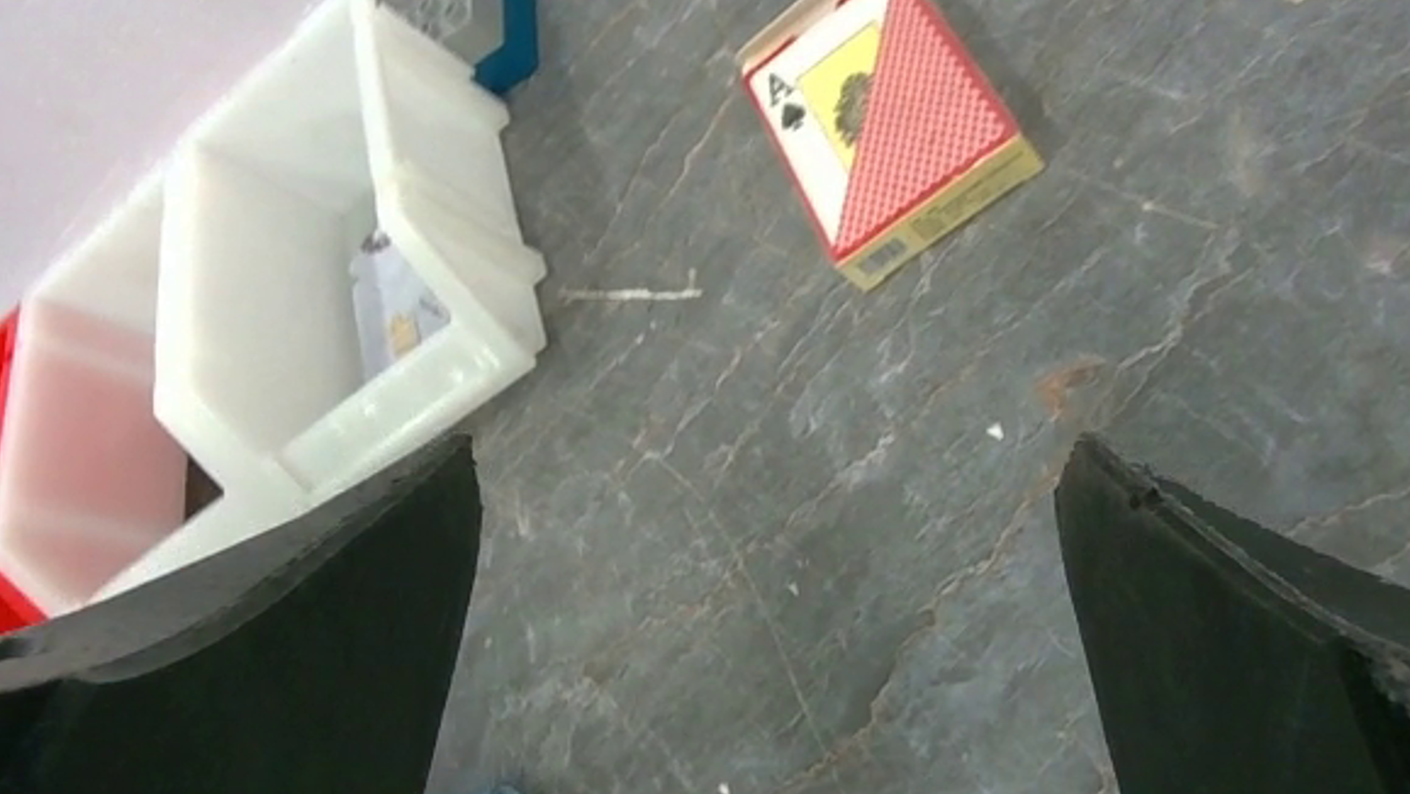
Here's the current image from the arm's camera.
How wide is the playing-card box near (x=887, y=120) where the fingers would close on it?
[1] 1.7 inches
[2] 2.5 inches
[2] 2.5 inches

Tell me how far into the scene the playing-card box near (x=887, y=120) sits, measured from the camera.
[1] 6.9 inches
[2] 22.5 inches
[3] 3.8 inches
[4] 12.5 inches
[4] 12.5 inches

